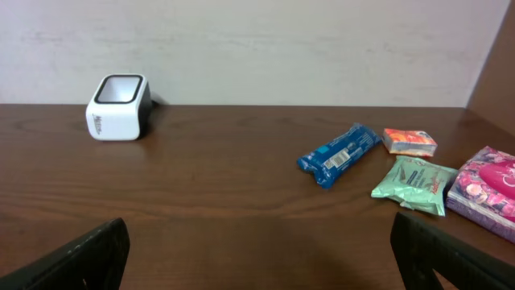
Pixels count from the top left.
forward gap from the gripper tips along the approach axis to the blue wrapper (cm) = 27.7
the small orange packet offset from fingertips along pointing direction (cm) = 33.9
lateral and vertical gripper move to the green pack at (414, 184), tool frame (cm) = 20.4 right, 11.5 down
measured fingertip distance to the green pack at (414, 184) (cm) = 31.6
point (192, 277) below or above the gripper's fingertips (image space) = below
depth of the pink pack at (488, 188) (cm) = 30.8
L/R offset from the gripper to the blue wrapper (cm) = 12.4 right
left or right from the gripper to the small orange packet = right
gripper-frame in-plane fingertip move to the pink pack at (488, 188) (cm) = 27.7 right, 10.5 down
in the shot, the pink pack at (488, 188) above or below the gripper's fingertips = above
